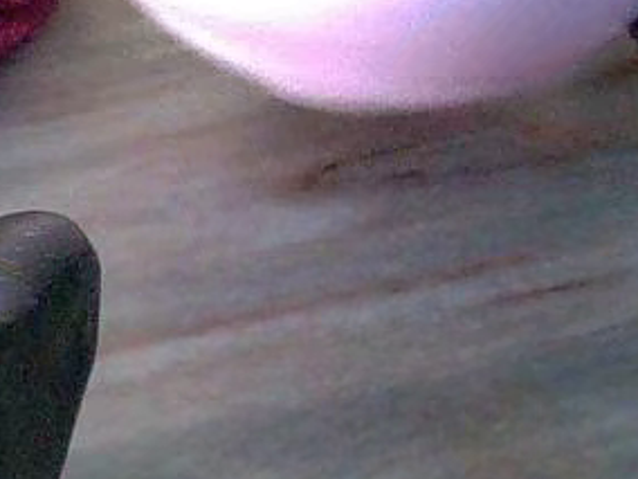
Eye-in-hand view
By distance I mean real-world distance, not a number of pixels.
As the crow flies, the spot at pixel (x=439, y=261) to the spot at pixel (x=281, y=118) is 59mm.
As the crow flies, the spot at pixel (x=344, y=277) to the spot at pixel (x=481, y=322) is 26mm.
As the crow flies, the spot at pixel (x=55, y=16) to the spot at pixel (x=185, y=259) is 114mm.
The spot at pixel (x=481, y=322) sits 157mm from the camera.
The depth of the spot at pixel (x=439, y=261) minus the depth of the spot at pixel (x=486, y=12) comes out to 31mm.
